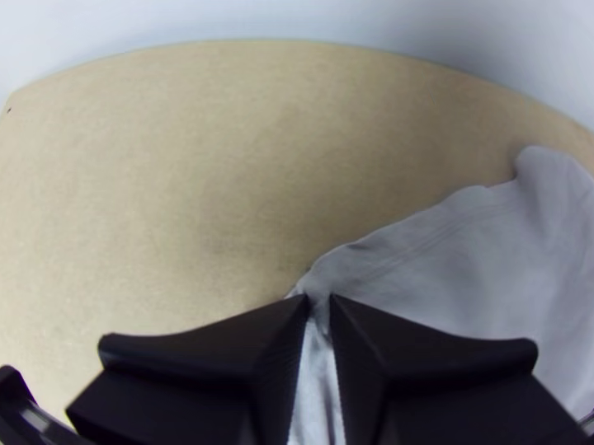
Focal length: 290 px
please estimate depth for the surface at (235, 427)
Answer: 32 millimetres
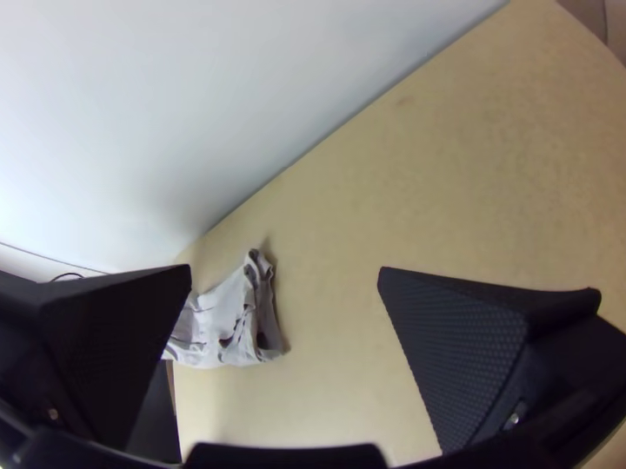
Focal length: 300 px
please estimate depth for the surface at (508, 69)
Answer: 281 millimetres
